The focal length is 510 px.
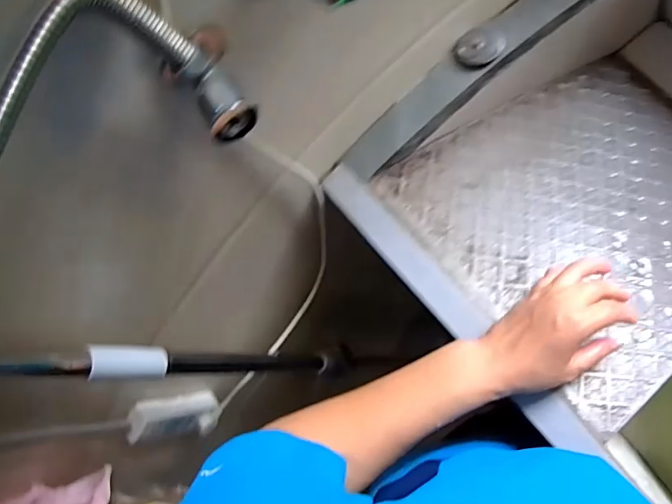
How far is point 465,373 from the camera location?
0.371 m

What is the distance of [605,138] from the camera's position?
52.3cm

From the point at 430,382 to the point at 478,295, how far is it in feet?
0.371

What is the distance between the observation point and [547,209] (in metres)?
0.485

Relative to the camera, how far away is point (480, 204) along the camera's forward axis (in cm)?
49.6

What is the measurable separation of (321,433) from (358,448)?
29mm

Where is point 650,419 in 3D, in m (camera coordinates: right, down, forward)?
(0.391, 0.205, 0.531)

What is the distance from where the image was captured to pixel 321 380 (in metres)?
0.805

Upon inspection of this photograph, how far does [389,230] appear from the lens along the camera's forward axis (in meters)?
0.493

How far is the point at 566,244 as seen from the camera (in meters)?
0.464

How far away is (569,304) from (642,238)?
0.177 meters

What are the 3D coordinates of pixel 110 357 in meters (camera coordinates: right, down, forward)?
(-0.200, 0.078, 0.410)

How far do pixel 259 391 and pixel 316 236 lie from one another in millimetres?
337

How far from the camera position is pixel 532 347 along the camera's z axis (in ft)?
1.176

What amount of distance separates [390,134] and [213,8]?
25.2 cm

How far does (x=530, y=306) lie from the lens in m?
0.379

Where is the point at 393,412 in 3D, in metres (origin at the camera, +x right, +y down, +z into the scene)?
(0.041, 0.117, 0.363)

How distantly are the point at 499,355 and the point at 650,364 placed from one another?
0.163 meters
